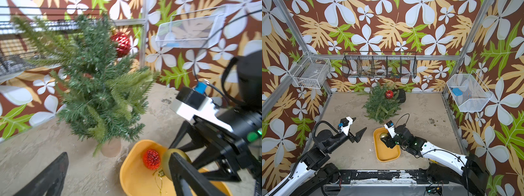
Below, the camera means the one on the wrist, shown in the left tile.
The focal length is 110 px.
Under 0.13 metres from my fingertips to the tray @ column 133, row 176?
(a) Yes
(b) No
b
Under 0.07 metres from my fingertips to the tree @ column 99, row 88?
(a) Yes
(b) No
b
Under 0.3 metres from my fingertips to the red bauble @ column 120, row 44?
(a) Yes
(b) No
a
